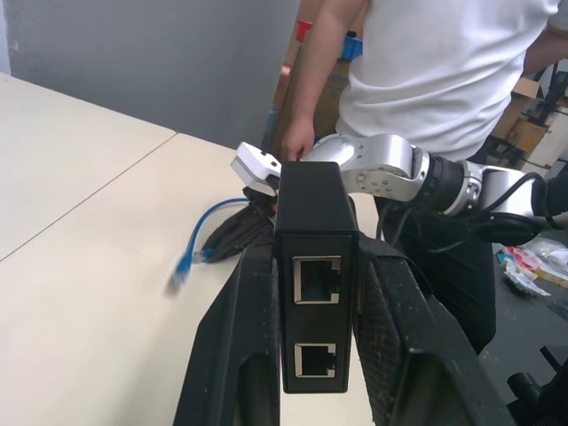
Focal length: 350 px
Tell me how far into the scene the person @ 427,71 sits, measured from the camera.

Approximately 71 centimeters

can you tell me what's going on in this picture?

a gripper holds a black device with two network-style ports over a pale table, with a blue cable, another robot arm and a person in a white shirt behind it.

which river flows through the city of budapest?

the danube

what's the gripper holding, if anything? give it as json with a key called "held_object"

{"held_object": "black box-shaped device with two ethernet-style ports"}

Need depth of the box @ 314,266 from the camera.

Approximately 8 centimeters

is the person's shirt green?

no, the shirt is white.

